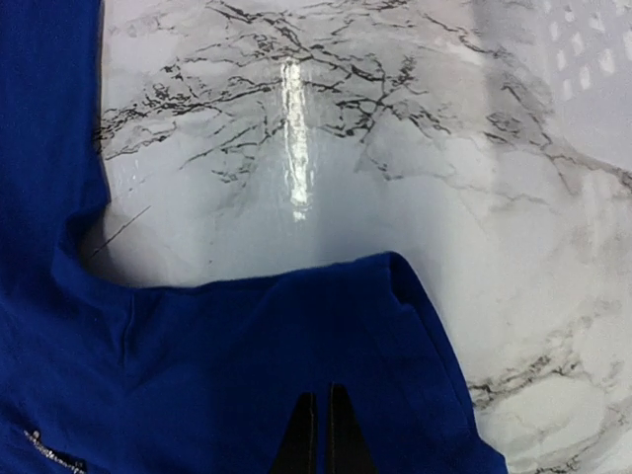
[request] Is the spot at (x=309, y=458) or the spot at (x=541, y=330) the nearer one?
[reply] the spot at (x=309, y=458)
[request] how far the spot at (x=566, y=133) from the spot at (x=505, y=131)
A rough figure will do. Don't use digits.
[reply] three centimetres
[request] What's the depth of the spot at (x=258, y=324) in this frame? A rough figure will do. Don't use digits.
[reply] eleven centimetres
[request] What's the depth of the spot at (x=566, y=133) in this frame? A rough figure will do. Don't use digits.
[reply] ten centimetres
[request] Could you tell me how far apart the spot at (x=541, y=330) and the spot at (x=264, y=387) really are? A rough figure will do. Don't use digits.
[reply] eleven centimetres
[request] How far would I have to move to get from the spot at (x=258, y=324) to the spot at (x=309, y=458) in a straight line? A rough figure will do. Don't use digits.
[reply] six centimetres
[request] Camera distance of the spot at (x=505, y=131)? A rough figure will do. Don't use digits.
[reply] ten centimetres
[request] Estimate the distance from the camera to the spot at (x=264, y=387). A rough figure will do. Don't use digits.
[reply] eleven centimetres
